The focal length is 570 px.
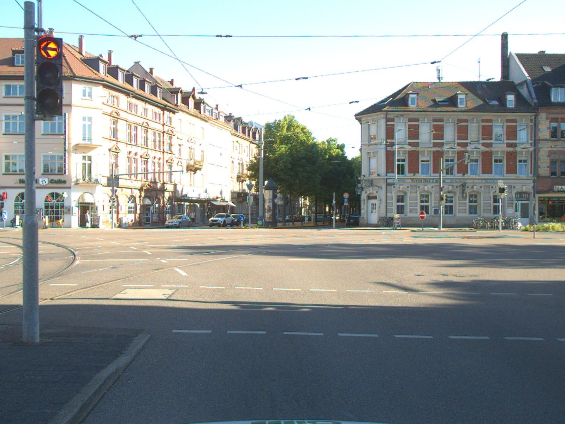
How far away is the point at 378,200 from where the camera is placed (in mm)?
58233

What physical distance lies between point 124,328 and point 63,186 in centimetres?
5351

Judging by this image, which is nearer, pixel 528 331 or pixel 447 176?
pixel 528 331

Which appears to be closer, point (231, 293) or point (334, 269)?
point (231, 293)

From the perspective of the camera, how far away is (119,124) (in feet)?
203

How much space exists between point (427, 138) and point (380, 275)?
157 feet

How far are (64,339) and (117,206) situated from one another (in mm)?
57830

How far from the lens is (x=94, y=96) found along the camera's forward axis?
57791 millimetres

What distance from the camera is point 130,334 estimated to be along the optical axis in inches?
265

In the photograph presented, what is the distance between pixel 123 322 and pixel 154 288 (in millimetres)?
3076

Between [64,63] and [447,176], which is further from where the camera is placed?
[447,176]

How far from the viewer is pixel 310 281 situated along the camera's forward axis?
11.9 metres

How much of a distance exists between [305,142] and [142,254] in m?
53.7

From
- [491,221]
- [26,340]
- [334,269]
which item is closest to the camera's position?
[26,340]

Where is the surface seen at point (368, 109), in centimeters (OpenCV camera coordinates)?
(900, -1022, 6016)

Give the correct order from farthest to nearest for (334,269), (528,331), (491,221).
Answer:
(491,221) → (334,269) → (528,331)

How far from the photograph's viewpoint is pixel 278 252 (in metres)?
19.4

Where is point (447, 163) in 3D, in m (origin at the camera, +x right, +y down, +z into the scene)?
(16.86, -4.74, 58.79)

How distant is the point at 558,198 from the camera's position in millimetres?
59024

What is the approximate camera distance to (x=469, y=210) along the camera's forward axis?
62.8 m

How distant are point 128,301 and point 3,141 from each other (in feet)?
179

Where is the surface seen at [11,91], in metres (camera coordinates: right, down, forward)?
(-27.15, -11.50, 56.39)

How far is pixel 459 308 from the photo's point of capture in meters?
9.14
